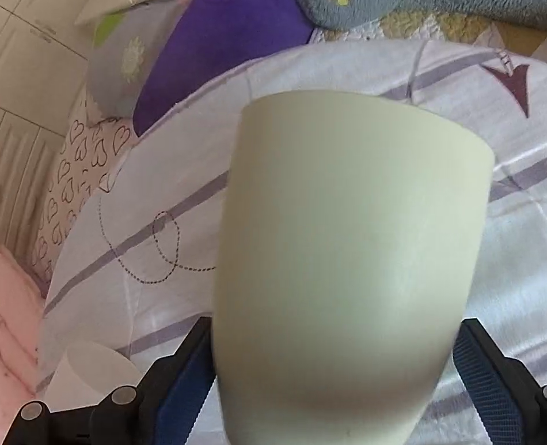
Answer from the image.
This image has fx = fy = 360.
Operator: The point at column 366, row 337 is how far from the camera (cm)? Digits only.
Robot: 7.4
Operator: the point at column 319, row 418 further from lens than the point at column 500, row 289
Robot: No.
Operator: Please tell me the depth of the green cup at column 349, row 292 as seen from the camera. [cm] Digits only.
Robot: 7.4
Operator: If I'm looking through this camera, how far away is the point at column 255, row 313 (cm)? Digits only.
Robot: 8.4
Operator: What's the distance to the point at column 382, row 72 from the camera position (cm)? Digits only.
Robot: 15.0
